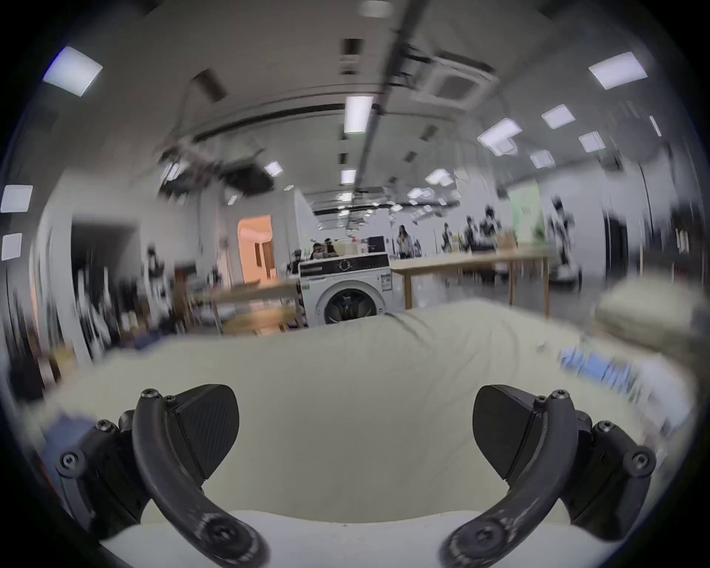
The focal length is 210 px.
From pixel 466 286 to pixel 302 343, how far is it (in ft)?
12.186

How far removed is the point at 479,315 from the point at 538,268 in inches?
176.52

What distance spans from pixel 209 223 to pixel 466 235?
7.005 metres

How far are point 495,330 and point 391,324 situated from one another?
14.87 inches

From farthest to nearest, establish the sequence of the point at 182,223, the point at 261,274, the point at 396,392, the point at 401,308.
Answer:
the point at 261,274
the point at 182,223
the point at 401,308
the point at 396,392

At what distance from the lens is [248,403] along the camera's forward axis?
1.261 feet

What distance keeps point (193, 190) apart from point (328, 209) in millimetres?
4906

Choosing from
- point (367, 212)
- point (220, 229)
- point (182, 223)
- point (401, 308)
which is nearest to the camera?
point (401, 308)

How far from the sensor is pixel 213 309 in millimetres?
1502

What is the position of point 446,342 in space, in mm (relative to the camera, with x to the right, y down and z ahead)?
(262, 167, 550)

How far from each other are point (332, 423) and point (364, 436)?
0.067m

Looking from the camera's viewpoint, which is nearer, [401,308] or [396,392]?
[396,392]

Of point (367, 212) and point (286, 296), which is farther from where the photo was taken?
point (367, 212)

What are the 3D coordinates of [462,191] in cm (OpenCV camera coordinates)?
(335.6, -287.0, 558.8)

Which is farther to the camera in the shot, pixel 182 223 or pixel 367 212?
pixel 367 212

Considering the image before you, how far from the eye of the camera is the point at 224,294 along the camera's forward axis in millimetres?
1366

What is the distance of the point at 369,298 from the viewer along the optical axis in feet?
4.468

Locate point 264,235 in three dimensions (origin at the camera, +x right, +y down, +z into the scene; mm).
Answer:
(-2898, -1551, 6248)

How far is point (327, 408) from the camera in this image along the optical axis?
363 millimetres

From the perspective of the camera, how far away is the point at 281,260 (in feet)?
19.679

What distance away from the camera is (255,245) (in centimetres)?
625.5

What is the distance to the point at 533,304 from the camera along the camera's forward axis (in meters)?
2.049

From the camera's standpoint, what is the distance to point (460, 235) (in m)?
5.991
